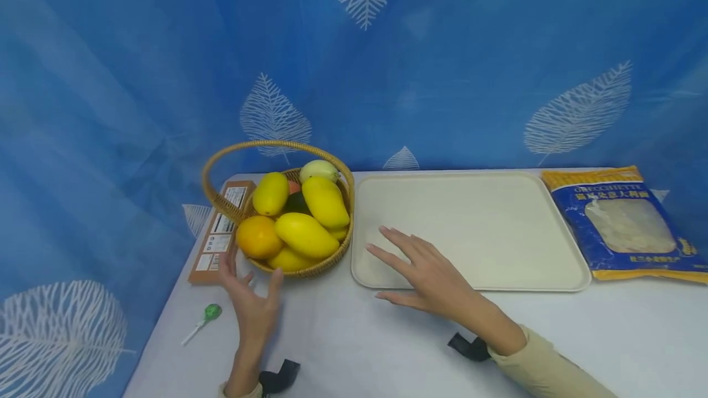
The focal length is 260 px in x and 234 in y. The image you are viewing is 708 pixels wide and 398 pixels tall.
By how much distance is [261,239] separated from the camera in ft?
1.463

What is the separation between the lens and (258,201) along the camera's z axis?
487 millimetres

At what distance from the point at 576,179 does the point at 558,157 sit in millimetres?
95

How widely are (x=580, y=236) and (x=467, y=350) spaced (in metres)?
0.340

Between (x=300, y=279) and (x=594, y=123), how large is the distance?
2.264ft

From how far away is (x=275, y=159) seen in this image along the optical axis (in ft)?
2.202

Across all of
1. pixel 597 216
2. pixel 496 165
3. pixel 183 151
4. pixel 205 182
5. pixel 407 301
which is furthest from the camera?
pixel 496 165

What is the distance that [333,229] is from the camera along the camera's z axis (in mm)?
484

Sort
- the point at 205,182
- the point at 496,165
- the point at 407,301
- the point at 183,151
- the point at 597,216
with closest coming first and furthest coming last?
the point at 407,301 → the point at 205,182 → the point at 597,216 → the point at 183,151 → the point at 496,165

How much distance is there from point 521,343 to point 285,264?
366mm

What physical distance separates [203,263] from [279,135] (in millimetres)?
335

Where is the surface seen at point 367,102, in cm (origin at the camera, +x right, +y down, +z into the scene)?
(2.7, -21.8, 53.0)

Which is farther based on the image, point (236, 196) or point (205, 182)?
point (236, 196)

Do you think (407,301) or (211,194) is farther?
(211,194)

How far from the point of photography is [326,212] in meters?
0.466

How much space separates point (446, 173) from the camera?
0.652m

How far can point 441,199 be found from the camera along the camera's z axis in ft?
1.870

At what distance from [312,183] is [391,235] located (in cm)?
17.4

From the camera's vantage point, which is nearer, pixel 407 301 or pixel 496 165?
pixel 407 301

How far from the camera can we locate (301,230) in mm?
443

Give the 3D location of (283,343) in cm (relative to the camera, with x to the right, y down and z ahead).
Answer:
(-12.3, 28.1, 45.3)

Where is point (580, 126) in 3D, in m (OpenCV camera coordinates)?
(0.467, -0.166, 0.540)

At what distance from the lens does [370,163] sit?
68.3 centimetres
